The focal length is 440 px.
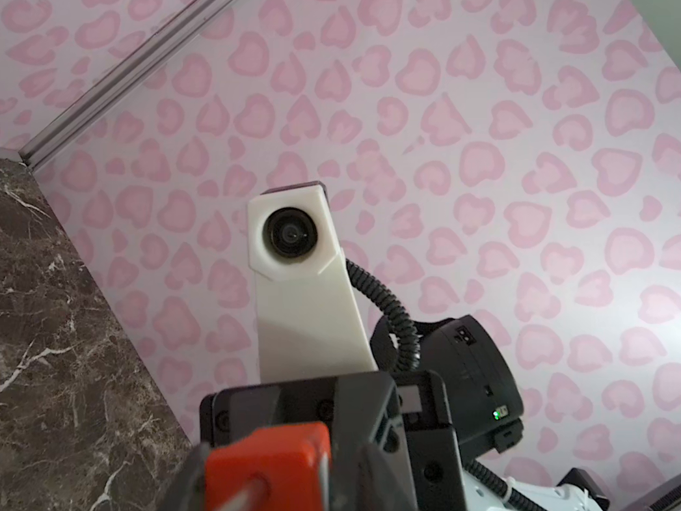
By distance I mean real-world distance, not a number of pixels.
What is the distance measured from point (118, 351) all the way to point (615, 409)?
0.778 m

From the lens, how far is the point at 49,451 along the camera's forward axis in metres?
0.450

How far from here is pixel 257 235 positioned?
177 mm

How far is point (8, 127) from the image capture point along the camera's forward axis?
613 mm

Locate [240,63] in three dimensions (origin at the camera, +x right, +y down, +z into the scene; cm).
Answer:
(-17.4, -30.8, 70.9)

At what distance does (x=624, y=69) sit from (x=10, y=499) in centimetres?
94.9

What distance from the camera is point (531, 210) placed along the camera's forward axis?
2.449ft

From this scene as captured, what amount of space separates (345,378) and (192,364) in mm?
670

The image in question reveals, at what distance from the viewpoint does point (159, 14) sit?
637 millimetres

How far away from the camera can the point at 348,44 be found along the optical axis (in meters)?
0.709

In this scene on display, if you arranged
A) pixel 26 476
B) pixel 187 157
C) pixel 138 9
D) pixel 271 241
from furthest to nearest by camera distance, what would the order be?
pixel 187 157 → pixel 138 9 → pixel 26 476 → pixel 271 241

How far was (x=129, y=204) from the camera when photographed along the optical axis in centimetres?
73.7

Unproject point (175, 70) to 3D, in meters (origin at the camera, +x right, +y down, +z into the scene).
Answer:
(-0.291, -0.302, 0.709)

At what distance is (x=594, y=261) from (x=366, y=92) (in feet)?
1.443

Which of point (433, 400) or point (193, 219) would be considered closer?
point (433, 400)

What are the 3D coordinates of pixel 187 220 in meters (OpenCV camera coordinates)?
(-0.274, -0.059, 0.742)

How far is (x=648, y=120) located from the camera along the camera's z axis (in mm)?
734

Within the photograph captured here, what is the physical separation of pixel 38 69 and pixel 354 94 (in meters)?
0.483

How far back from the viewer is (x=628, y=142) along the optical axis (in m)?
0.738

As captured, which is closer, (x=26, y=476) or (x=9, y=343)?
(x=26, y=476)

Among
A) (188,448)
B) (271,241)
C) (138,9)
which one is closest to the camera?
(271,241)

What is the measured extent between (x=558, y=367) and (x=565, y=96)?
1.323 ft

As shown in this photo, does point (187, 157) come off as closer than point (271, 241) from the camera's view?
No
